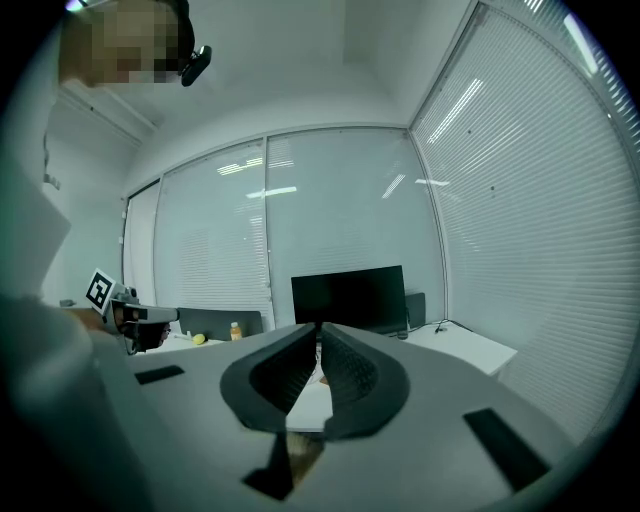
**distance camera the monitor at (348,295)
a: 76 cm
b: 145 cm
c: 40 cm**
a

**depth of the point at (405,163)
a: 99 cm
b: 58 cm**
a

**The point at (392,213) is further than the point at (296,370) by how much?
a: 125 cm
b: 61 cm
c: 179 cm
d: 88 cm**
d

